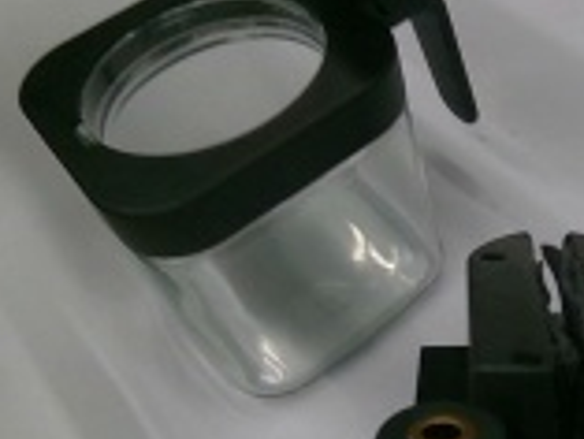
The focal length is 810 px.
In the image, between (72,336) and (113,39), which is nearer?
(113,39)

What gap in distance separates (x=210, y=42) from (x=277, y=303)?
66mm

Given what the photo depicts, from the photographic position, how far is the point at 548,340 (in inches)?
3.13

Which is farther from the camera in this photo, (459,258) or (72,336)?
(72,336)

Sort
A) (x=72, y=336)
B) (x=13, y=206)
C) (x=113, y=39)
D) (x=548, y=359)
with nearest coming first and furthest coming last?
(x=548, y=359) < (x=113, y=39) < (x=72, y=336) < (x=13, y=206)

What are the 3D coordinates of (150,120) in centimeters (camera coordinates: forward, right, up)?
(20.2, -3.1, 2.3)

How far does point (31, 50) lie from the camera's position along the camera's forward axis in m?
0.367

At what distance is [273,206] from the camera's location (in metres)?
0.177

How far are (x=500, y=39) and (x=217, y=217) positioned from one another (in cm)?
16.6

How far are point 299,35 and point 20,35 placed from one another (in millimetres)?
213

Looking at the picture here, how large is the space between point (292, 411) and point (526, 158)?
10.8 centimetres

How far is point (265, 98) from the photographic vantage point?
0.193 m

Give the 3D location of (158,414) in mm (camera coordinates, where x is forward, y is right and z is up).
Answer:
(234, -35, -54)

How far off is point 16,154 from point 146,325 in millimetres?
105

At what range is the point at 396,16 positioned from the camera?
19.2 cm

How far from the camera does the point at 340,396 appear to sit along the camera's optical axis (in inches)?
8.67

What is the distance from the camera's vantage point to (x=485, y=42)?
294 mm

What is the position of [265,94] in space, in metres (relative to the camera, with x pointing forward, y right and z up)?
(0.194, -0.005, 0.029)

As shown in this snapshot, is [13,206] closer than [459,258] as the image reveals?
No

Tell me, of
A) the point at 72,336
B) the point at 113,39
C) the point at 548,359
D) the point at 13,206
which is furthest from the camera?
the point at 13,206

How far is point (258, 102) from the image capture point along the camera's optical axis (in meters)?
0.193

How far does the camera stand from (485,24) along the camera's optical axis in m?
0.300
